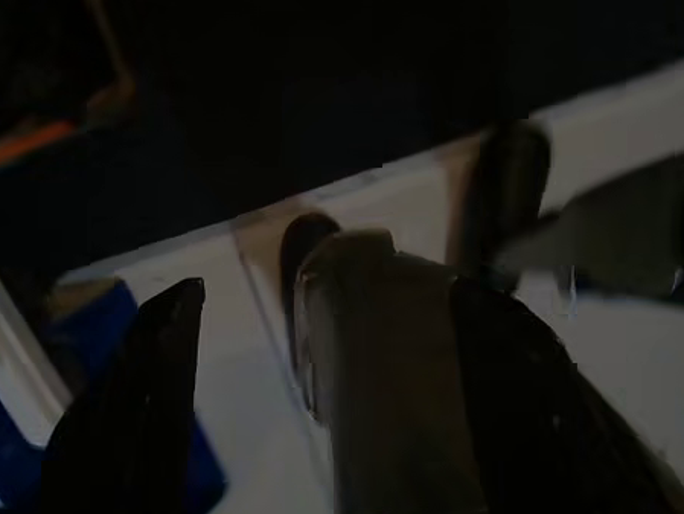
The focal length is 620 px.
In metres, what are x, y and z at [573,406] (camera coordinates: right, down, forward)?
(0.028, 0.018, 0.078)

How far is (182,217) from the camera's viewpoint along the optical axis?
0.60 meters

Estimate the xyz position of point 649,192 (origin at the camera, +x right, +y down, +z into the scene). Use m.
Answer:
(0.177, -0.037, 0.373)

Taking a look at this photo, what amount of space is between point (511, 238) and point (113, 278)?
40.6 centimetres

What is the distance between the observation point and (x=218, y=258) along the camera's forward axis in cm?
63.8

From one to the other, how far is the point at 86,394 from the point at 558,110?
2.133 ft

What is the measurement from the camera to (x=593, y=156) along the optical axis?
66.6cm

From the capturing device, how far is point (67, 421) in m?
0.07

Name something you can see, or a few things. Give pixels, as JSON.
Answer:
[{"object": "dark cylinder", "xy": [384, 423]}]

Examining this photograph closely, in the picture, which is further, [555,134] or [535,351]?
[555,134]

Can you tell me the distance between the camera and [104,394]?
3.00 inches

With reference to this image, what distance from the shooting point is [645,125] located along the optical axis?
0.68 meters

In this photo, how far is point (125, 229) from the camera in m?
0.59

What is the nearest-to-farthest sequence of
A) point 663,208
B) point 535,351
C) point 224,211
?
1. point 535,351
2. point 663,208
3. point 224,211

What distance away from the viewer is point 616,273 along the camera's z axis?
399 mm

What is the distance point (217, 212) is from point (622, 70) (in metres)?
0.44

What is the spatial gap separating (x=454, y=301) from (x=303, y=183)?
20.50 inches
